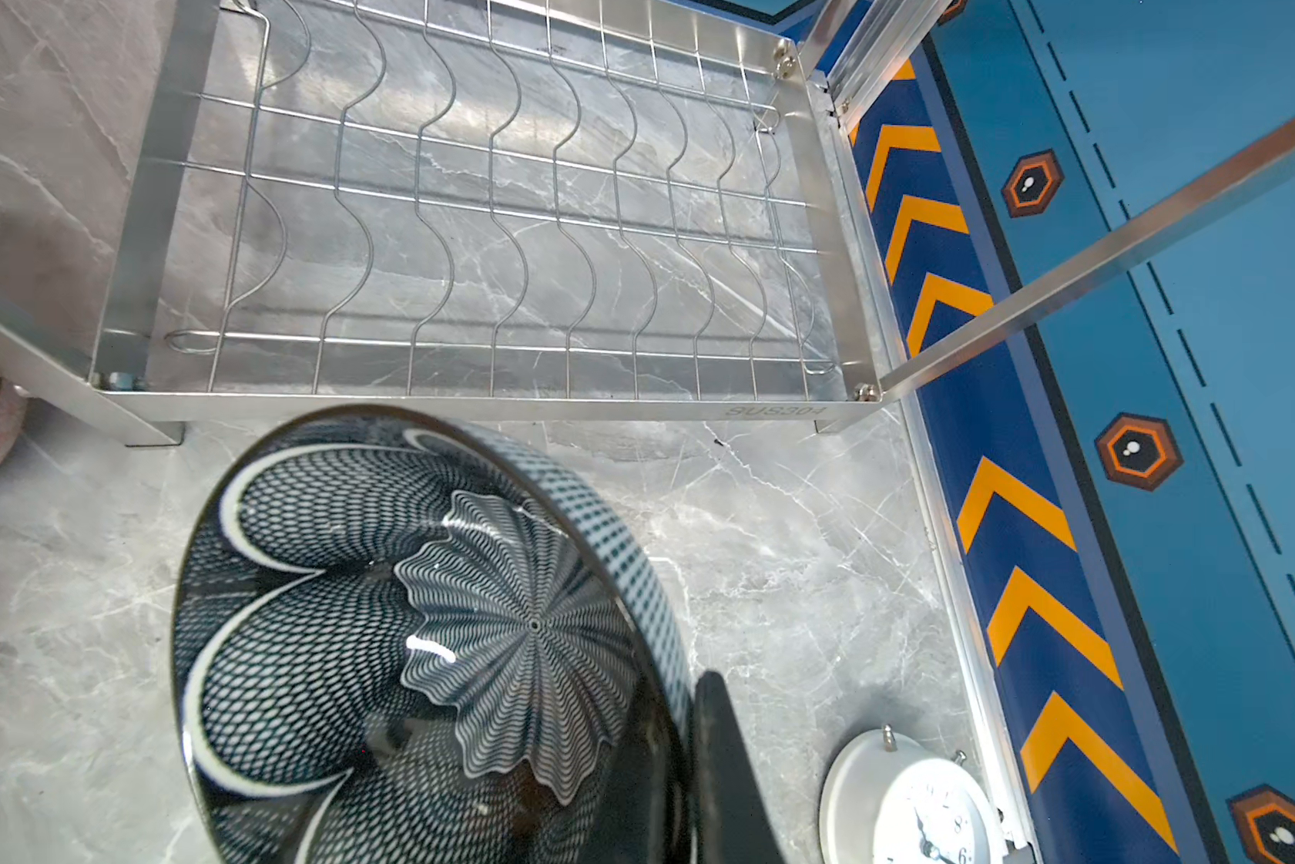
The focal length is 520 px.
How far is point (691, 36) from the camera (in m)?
0.392
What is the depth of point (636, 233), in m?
0.378
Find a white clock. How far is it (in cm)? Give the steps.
Position in the image: (907, 817)
Edge pixels: (821, 803), (988, 803)
Size in the image = 988 − 821 = 167 px
Actual size ≈ 8.8 cm
Distance from the camera = focal length × actual size ÷ size in the image = 520 × 8.8 ÷ 167 = 27.4 cm
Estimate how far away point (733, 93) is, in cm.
46.3
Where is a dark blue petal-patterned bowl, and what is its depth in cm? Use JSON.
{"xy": [434, 673], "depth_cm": 14.0}
